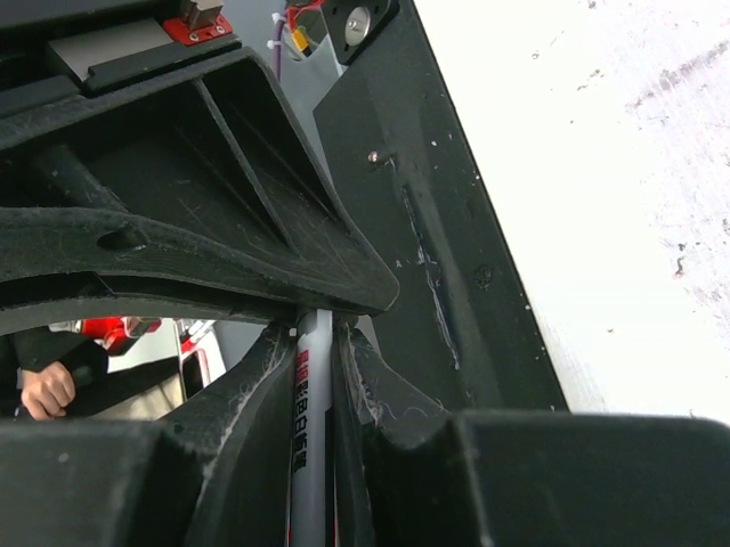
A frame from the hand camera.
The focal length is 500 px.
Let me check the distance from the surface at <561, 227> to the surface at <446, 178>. 8.9 cm
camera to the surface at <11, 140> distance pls 7.8 cm
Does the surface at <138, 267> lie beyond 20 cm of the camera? nope
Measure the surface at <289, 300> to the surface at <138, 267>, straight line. 3.9 cm
